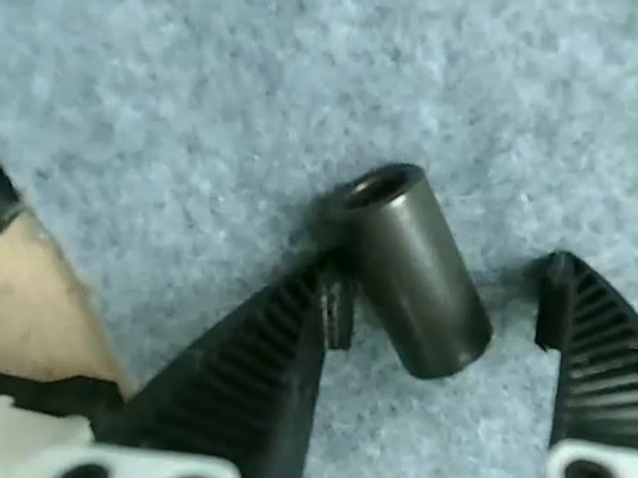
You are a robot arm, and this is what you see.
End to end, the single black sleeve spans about 3.7 cm.
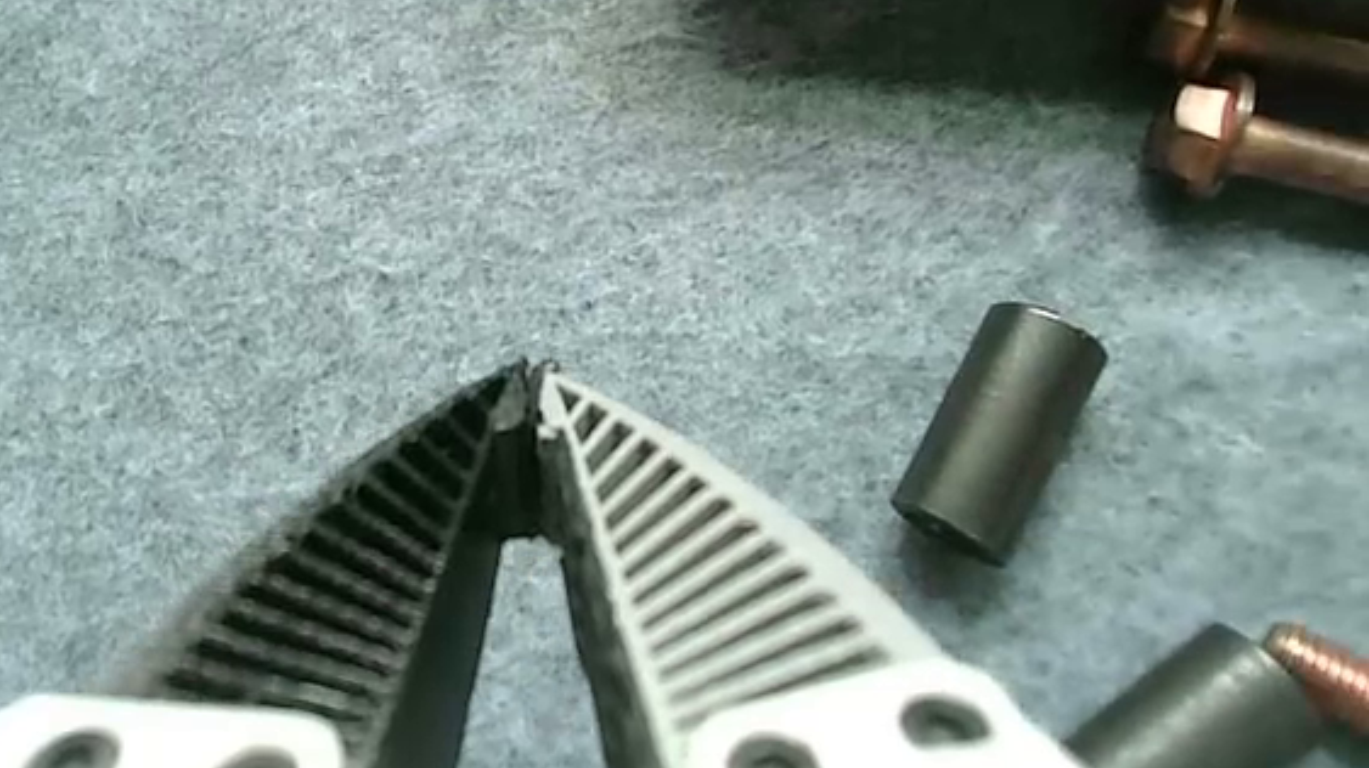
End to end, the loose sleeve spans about 3.4 cm.
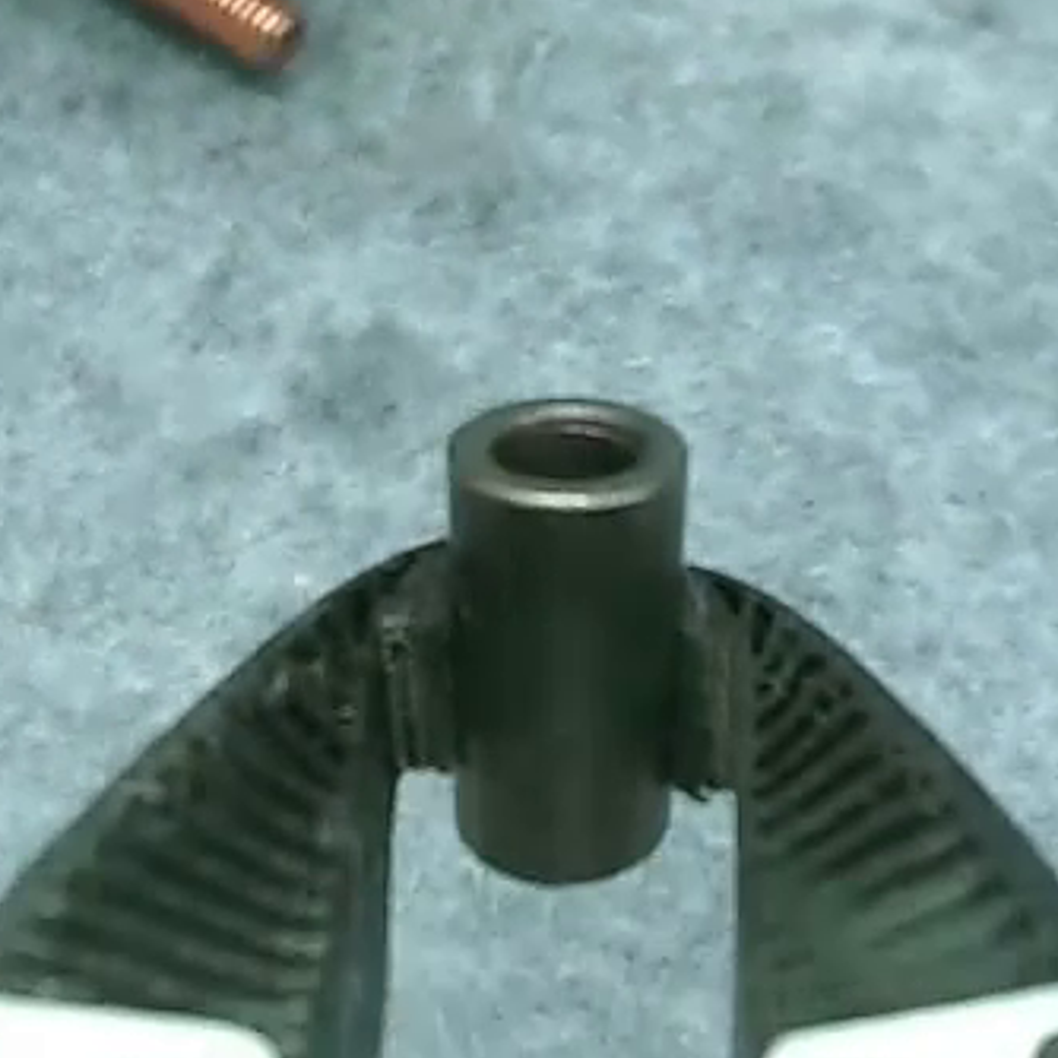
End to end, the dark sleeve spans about 3.9 cm.
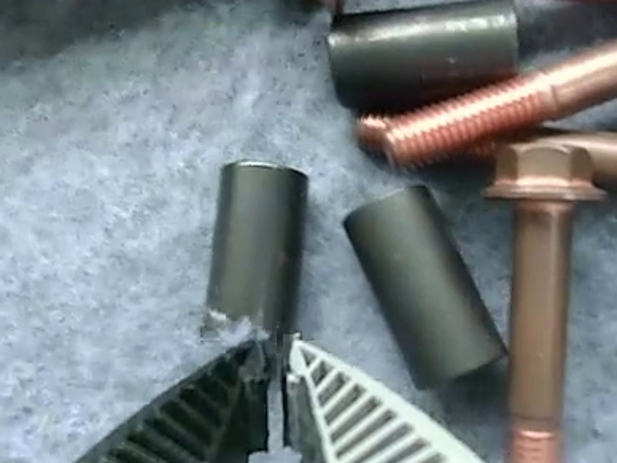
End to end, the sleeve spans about 2.9 cm.
